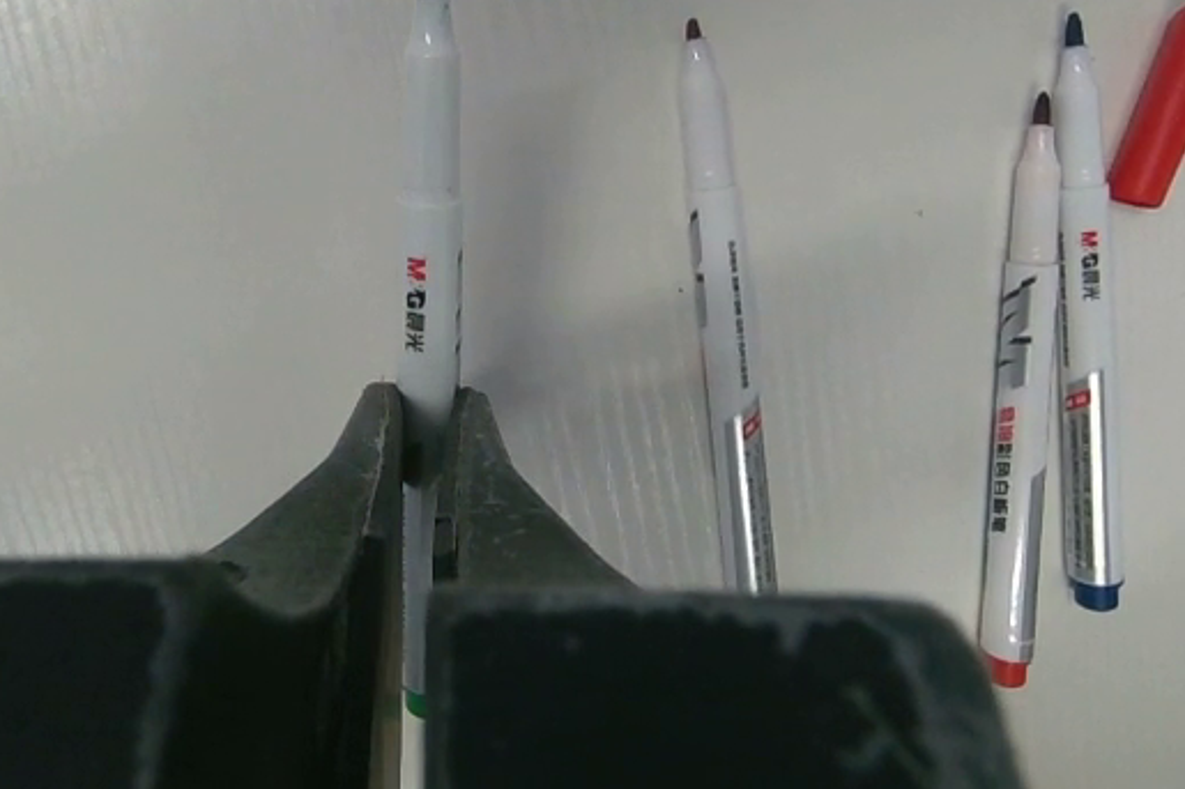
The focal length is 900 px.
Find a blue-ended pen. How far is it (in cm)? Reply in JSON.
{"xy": [1080, 369], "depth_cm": 19.7}
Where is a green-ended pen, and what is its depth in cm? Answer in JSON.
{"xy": [433, 205], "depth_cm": 12.8}
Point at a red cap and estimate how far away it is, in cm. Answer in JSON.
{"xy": [1165, 100], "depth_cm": 18.8}
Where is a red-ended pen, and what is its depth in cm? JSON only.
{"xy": [1011, 412], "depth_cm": 19.7}
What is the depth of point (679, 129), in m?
0.182
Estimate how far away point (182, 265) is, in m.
0.174
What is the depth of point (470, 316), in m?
0.183
